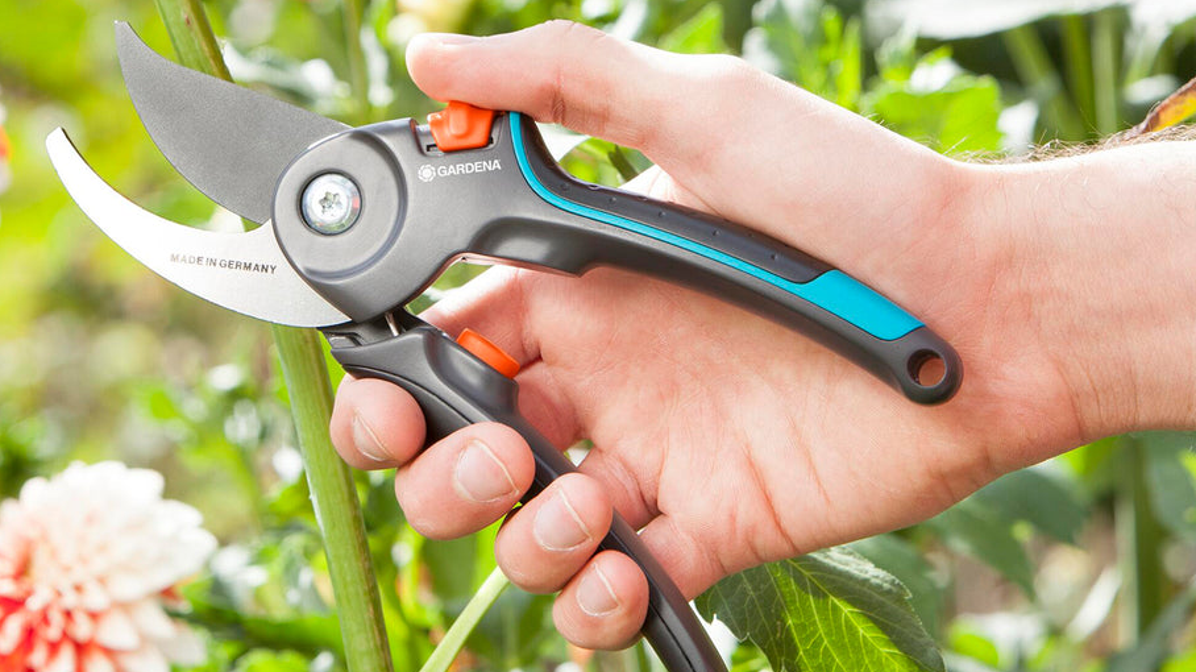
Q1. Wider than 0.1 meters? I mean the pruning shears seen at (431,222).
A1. No.

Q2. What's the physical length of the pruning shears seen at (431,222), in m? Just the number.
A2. 0.210

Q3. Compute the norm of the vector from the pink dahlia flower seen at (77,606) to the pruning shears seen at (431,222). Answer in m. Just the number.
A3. 0.152

